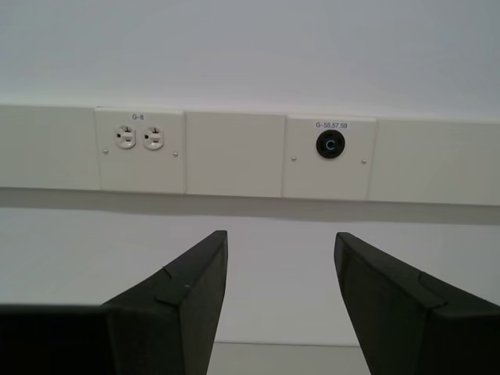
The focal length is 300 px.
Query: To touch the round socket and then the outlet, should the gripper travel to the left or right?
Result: left
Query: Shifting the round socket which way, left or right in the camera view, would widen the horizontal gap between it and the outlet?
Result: right
